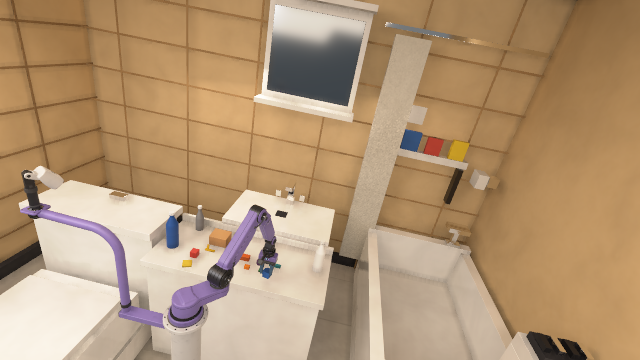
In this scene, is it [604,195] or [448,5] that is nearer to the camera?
[604,195]

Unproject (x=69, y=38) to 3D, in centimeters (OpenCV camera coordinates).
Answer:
(-203.9, -115.2, 244.3)

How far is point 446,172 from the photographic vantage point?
2.645 metres

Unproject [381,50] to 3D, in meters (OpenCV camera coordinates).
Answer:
(0.478, -1.006, 2.332)

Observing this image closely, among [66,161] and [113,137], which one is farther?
[113,137]

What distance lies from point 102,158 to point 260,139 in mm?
1701

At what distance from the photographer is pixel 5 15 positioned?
6.505ft

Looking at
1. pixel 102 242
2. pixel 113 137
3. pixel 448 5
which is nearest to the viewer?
pixel 102 242

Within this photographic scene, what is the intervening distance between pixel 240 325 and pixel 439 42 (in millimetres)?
2393

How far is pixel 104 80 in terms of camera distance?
2.741 metres

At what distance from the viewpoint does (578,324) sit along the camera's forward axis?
4.908 ft

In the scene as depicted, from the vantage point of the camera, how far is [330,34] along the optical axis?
216.9 cm

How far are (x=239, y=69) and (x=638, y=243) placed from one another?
268.9cm

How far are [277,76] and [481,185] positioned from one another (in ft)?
6.034

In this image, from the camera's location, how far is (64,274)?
6.488 feet

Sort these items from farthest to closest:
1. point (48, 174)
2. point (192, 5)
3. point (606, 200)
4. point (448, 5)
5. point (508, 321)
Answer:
point (192, 5) > point (448, 5) > point (508, 321) > point (606, 200) > point (48, 174)

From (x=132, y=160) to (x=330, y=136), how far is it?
80.20 inches

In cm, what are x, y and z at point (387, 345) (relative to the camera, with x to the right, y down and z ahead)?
(47.4, 116.1, 210.6)

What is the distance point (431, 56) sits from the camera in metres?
2.301

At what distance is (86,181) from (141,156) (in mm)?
553

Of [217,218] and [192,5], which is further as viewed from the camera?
[217,218]

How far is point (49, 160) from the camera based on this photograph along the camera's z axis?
2.504 meters

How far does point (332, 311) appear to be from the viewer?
256.2cm
